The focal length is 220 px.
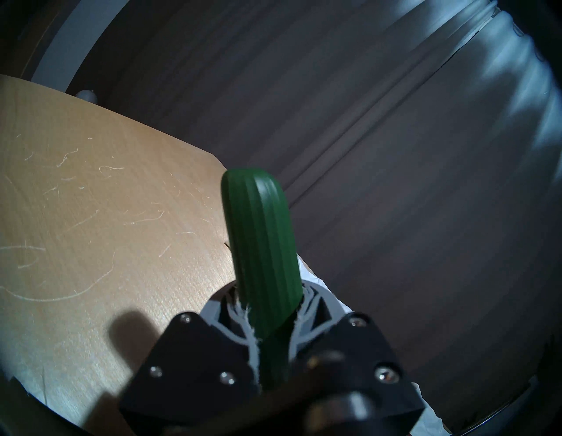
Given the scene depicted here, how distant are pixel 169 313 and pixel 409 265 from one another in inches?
41.88

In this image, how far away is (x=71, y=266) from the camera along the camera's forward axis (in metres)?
0.108

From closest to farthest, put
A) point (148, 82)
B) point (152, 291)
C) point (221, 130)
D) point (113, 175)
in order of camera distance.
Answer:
point (152, 291) → point (113, 175) → point (221, 130) → point (148, 82)

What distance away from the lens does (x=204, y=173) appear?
1.312 ft

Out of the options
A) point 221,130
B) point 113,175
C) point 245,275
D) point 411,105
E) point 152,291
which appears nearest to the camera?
point 245,275

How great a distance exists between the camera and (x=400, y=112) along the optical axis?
0.933 meters

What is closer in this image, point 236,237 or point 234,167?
point 236,237

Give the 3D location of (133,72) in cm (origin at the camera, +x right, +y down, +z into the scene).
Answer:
(-111.1, -110.6, 139.4)

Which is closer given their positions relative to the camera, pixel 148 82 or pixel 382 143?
pixel 382 143

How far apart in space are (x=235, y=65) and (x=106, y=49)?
53.88 inches

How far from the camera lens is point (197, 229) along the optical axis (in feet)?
0.820

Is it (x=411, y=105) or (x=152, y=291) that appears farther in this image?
(x=411, y=105)

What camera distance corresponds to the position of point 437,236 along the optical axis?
2.956 ft

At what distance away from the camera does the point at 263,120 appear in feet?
3.636

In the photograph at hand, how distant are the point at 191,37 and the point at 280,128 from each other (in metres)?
0.997

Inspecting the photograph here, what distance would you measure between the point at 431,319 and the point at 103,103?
266.3 cm

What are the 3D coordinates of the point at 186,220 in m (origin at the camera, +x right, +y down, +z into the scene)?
(-0.107, 0.005, 0.246)

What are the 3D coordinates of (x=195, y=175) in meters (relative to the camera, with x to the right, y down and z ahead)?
(-0.143, -0.071, 0.361)

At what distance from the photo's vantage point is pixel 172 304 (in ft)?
0.501

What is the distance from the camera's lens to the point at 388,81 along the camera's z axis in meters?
0.927

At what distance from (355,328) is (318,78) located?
1.215 meters

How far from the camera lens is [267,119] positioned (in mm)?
1102

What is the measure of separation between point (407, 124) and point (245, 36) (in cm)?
105.0
